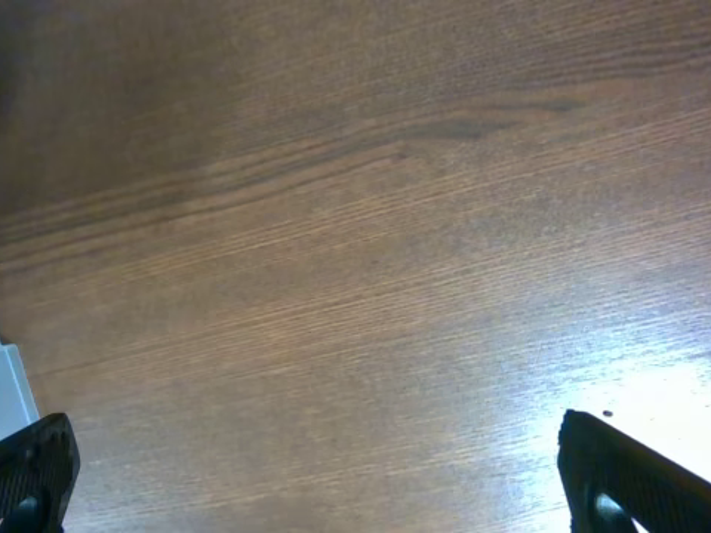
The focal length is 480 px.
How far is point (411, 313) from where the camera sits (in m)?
0.29

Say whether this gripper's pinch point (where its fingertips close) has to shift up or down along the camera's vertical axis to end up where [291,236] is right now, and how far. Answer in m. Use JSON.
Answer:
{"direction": "up", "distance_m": 0.053}

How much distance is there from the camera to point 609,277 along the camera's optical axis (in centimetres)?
28.5

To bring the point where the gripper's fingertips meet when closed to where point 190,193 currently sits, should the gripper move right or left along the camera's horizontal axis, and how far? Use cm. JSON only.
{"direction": "left", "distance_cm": 9.1}

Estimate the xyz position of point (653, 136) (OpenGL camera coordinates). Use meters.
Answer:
(0.164, 0.072, -0.281)

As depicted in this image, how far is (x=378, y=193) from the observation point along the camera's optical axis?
0.932ft

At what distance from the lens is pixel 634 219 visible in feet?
0.93

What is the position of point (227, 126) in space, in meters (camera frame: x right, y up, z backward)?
(-0.077, 0.084, -0.283)

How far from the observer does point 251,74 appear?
0.28 m

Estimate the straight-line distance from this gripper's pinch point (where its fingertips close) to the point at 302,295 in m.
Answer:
0.20

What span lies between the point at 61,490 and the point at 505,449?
257 millimetres

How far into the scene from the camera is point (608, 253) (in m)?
0.28

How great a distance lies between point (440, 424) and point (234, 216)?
0.571 ft

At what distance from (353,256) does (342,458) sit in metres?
0.12

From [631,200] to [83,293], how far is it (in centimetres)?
33.0

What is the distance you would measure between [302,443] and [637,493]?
241 mm

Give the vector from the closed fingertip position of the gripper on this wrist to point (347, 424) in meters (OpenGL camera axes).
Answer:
(0.004, -0.060, -0.196)

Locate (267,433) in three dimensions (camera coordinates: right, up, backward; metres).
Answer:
(-0.055, -0.102, -0.291)

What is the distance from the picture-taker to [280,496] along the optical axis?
0.29 m

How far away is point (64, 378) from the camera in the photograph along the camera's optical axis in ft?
0.95

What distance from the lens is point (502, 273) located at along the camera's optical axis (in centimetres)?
28.5

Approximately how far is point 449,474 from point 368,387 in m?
0.07
